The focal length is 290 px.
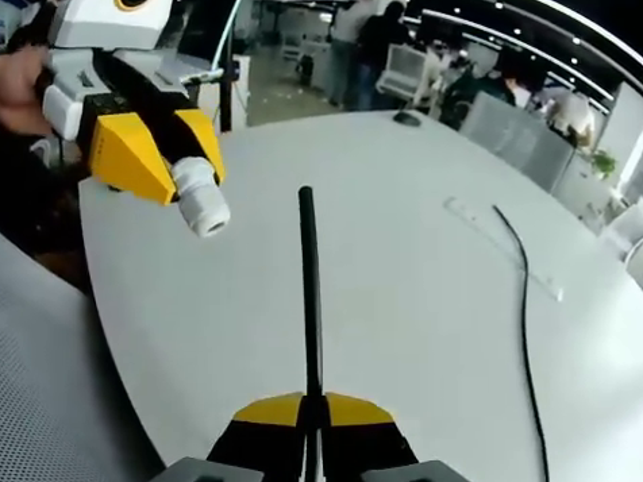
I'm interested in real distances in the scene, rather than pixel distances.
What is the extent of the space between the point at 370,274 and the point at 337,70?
3.469 metres

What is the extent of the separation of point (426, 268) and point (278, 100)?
137.19 inches

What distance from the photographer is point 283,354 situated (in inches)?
10.14

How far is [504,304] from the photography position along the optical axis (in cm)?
35.6

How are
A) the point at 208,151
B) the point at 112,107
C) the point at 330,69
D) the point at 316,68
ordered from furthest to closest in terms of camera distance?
the point at 316,68 → the point at 330,69 → the point at 208,151 → the point at 112,107

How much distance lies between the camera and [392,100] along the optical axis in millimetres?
2744

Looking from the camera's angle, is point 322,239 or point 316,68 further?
point 316,68

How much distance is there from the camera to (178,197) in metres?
0.103

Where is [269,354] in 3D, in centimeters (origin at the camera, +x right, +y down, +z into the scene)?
(-4.9, 10.8, 25.4)

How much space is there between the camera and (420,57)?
2248 mm

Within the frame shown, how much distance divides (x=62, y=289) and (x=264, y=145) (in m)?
0.474

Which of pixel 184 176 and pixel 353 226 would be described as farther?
pixel 353 226

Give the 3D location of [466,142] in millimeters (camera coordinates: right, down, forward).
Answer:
(547, -373, 930)

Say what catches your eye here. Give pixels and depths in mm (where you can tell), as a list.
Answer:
- gland [206,207]: 103 mm
- cable [307,286]

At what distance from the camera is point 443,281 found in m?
0.368

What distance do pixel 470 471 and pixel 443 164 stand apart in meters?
0.688

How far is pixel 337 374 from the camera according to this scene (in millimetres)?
251

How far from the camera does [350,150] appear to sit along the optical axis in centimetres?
62.8
